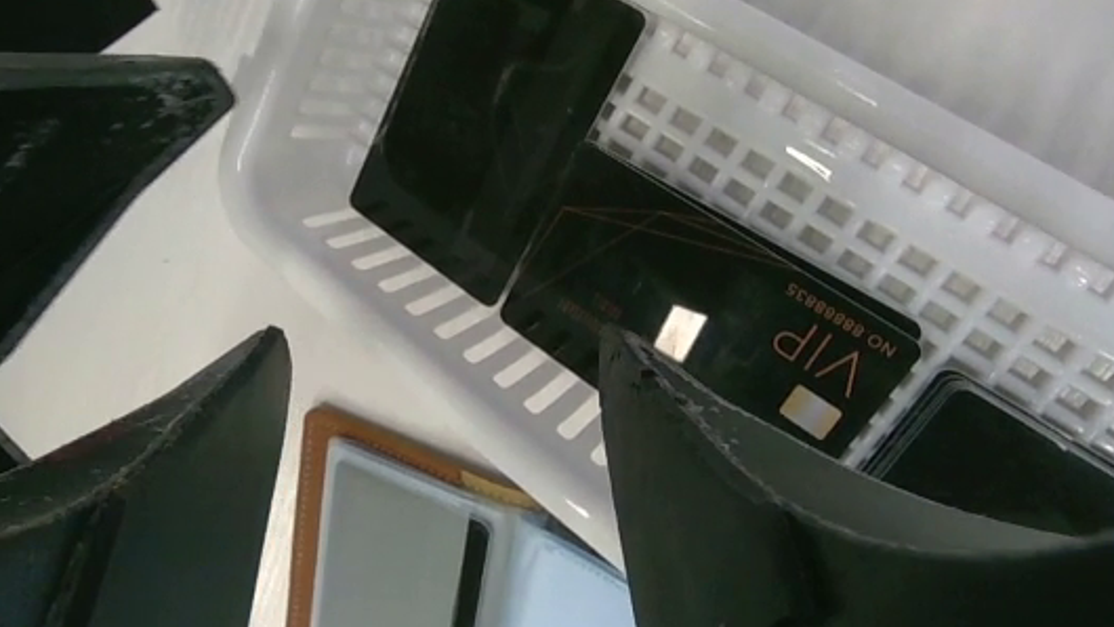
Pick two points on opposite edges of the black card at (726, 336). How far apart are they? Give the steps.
Real size ≈ 8.5 cm
Edge pixels: (541, 237), (871, 414)
Size in pixels = sqrt((871 - 541)^2 + (414 - 237)^2) = 374 px
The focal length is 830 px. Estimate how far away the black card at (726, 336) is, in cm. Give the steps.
Distance = focal length * real size / size in pixels = 830 * 8.5 / 374 = 18.9 cm
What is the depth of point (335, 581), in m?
0.264
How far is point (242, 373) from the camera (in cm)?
11.7
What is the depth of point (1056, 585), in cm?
4.2
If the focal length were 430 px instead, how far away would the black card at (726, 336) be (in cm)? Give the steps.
Distance = focal length * real size / size in pixels = 430 * 8.5 / 374 = 9.8 cm
